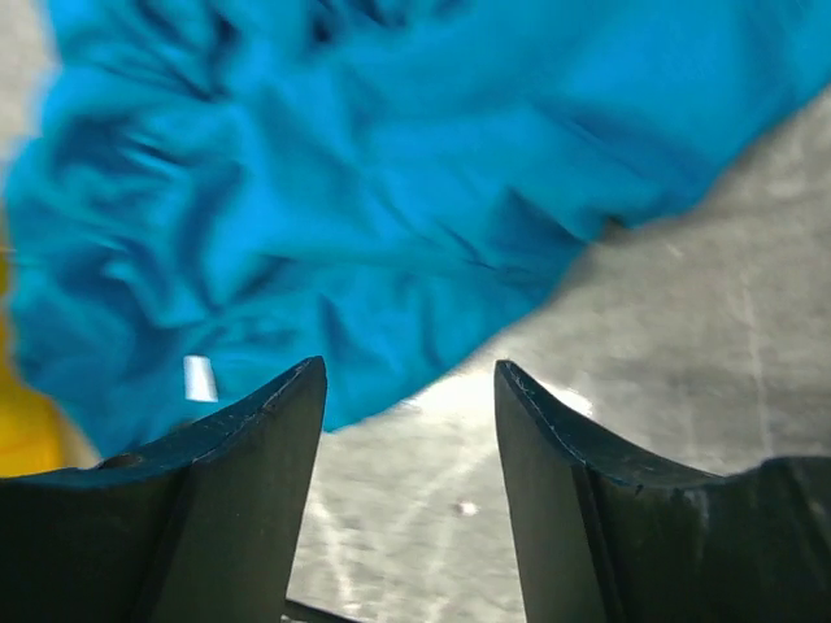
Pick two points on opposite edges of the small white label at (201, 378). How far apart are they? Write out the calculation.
Real size ≈ 2.5 cm
Endpoints: (201, 356), (201, 401)
Size in the image = 401 − 356 = 45 px
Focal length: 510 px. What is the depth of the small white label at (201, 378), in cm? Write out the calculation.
Depth = focal length × real size ÷ size in the image = 510 × 2.5 ÷ 45 = 28.3 cm
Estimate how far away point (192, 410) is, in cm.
29.8
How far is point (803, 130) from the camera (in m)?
0.15
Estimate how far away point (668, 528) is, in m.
0.05
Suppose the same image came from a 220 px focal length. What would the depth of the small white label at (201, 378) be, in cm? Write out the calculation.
Depth = focal length × real size ÷ size in the image = 220 × 2.5 ÷ 45 = 12.2 cm
